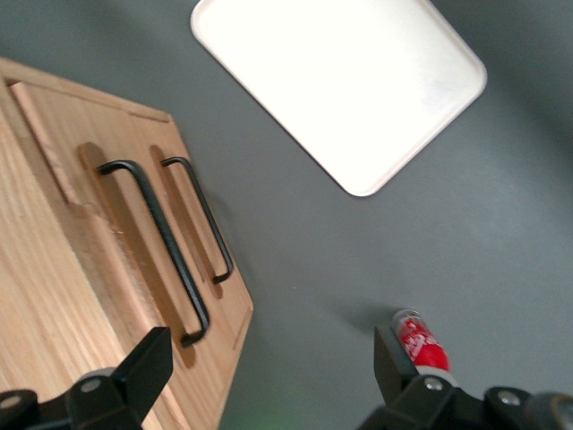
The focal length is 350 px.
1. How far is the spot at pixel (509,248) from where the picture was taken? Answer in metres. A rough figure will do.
0.56 meters
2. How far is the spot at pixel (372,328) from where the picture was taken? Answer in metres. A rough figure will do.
0.60 meters
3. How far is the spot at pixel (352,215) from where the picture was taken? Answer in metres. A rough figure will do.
0.56 meters
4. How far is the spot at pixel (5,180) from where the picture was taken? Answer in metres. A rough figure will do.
0.22 meters
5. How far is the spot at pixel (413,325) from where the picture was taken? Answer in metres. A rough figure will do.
0.54 meters
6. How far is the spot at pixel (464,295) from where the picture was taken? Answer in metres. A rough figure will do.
0.58 meters
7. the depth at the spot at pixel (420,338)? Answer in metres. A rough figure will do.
0.50 meters
